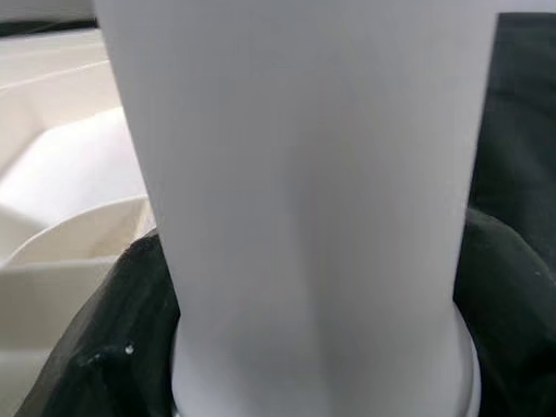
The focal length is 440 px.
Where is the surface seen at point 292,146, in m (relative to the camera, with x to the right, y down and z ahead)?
(0.002, -0.008, 0.056)

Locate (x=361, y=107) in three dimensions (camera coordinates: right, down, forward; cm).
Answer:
(1.0, -1.2, 5.4)

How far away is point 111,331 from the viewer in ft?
0.19

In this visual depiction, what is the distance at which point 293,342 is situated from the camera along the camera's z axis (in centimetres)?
5.6

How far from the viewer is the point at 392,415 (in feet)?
0.19

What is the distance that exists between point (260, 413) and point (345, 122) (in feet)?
0.13

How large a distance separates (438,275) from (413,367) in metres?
0.01

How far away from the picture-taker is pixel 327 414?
0.06 meters

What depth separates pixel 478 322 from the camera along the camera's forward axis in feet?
0.20

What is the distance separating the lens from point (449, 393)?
0.06 metres

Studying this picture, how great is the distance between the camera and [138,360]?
0.06 m

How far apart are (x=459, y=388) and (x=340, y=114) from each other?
0.04m

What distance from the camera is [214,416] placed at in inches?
2.40

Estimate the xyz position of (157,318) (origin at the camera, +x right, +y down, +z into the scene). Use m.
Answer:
(-0.017, 0.015, 0.061)

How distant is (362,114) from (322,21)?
1.2 centimetres

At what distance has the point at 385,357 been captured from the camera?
5.7 cm
